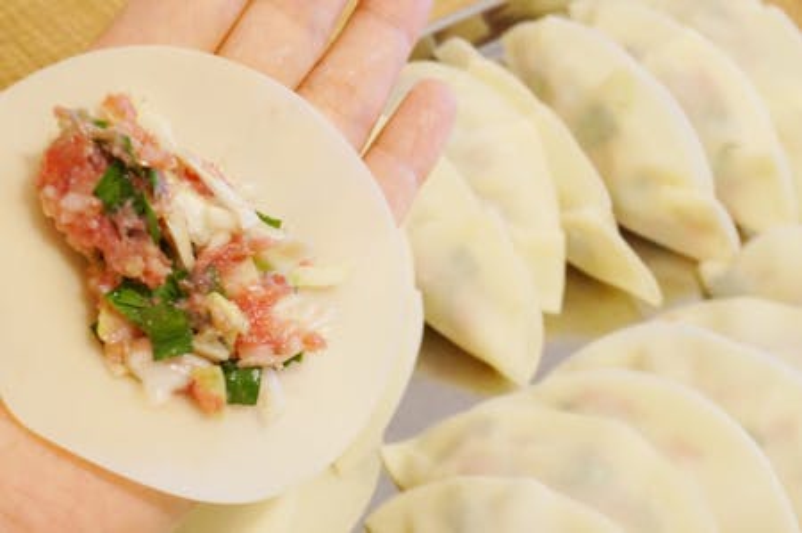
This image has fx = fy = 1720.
2 centimeters wide hole, the minced vegetable filling @ 179,262 pass or not
(Y/N)
Answer: N
How distant is the green herb piece @ 154,318 from the folded gyoza dumpling @ 567,180? No need to be exact.
Answer: 14 centimeters
Estimate the distance between the camera and the minced vegetable filling @ 179,262. No need to be exact.
Answer: 33 centimeters
The minced vegetable filling @ 179,262 — how long is it? No need to be exact.
Answer: 7 centimeters
